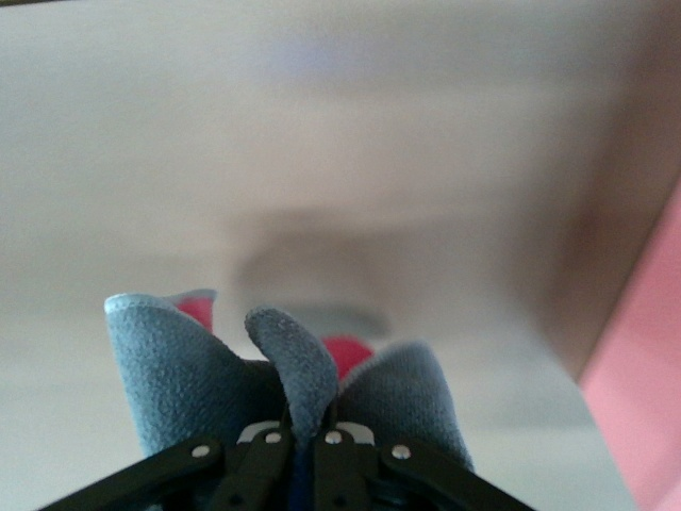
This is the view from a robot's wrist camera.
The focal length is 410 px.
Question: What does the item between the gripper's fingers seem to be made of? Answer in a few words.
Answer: Soft, fuzzy fabric

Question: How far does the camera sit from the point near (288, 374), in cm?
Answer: 12.9 cm

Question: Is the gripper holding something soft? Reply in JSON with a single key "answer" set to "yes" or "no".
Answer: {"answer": "yes"}

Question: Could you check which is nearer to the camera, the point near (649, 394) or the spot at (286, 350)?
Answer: the spot at (286, 350)

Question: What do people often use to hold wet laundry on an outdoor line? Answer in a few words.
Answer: Clothes pegs

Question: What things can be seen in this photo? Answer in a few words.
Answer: Black gripper, blue-grey and pink cloth, pale shiny surface, pink area

